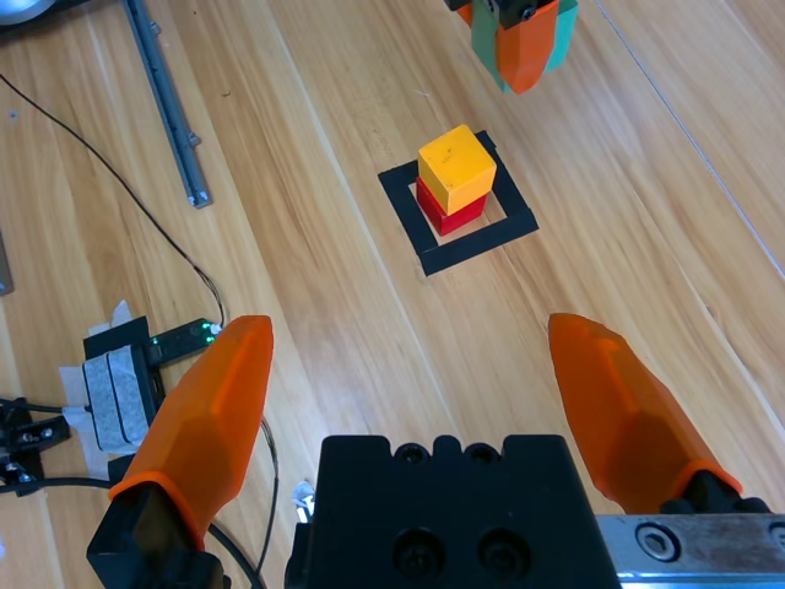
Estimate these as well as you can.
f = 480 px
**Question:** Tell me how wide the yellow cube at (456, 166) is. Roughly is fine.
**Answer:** 5 centimeters

